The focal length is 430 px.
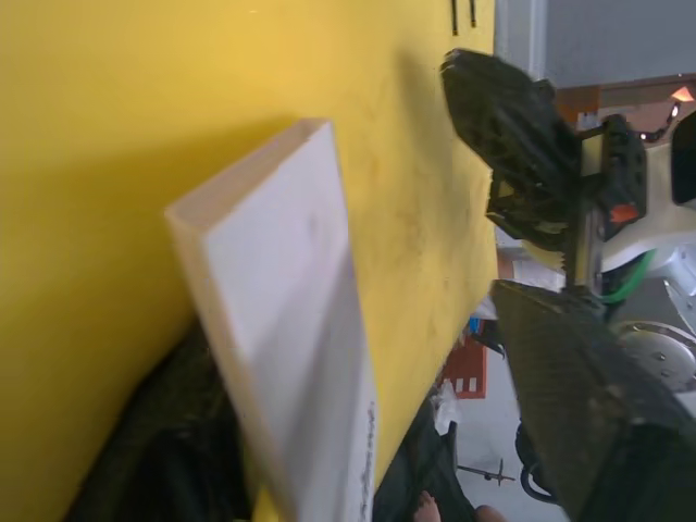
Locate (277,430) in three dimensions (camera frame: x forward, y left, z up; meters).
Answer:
(0.062, 0.010, -0.024)

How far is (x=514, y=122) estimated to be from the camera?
150 millimetres

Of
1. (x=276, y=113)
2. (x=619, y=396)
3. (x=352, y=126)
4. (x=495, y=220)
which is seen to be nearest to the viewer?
(x=619, y=396)

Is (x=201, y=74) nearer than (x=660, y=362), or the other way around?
(x=201, y=74)

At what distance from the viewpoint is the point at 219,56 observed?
7.0 centimetres

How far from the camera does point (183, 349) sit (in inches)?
2.48

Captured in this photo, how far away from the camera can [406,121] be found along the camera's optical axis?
146 millimetres

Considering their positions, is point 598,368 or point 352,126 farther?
point 352,126

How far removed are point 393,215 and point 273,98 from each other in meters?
0.07

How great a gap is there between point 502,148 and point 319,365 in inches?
4.79

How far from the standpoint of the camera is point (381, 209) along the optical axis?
134 mm

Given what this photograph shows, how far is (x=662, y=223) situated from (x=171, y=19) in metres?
0.19

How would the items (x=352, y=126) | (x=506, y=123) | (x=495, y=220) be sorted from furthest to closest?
(x=495, y=220)
(x=506, y=123)
(x=352, y=126)

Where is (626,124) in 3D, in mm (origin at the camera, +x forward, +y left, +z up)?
(171, -114, 57)

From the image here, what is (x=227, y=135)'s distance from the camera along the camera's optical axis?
0.07 m

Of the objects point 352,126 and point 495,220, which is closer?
point 352,126

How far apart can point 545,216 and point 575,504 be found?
14.6 cm

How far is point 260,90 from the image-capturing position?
0.08 m

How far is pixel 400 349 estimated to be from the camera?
165 millimetres

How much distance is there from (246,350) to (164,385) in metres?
0.01

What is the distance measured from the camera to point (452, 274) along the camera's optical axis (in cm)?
23.3

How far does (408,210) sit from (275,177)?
97 mm

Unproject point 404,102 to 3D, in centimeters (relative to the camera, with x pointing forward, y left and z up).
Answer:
(14.2, -1.9, 5.4)
